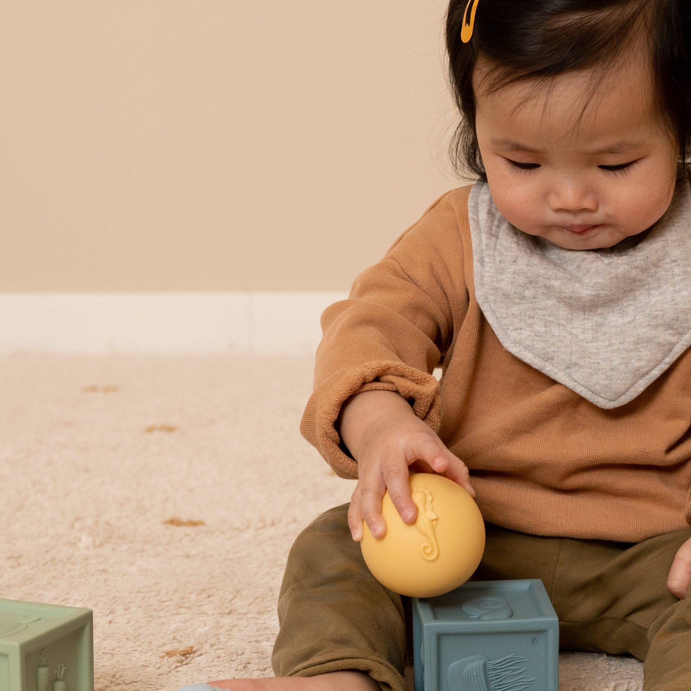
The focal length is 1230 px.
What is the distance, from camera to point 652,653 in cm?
76

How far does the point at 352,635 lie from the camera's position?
0.77 m

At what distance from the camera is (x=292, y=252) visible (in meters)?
2.16

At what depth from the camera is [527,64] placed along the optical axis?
2.67 ft

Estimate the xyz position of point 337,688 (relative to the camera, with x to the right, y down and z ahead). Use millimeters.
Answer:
(-4, 203, 731)

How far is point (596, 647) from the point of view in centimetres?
89

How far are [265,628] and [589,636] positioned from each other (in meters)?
0.24

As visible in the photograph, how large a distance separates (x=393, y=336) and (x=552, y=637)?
10.7 inches

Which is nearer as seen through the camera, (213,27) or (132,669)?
(132,669)

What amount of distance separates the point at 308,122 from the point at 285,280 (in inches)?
11.0

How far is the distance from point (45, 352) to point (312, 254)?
0.49 m

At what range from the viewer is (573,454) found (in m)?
0.91

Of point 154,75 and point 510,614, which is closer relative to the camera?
point 510,614

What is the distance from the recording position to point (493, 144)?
2.81ft

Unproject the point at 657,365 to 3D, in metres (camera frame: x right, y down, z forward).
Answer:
(0.23, 0.02, 0.90)

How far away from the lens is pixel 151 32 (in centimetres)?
210

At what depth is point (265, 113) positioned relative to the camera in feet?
6.94

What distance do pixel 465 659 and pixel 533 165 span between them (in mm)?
343

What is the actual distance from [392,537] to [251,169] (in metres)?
1.47

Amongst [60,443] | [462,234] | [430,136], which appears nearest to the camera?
[462,234]

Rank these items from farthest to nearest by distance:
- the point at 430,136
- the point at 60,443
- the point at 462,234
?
the point at 430,136 > the point at 60,443 > the point at 462,234

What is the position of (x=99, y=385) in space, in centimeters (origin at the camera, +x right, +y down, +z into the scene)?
(-36, 6, 184)
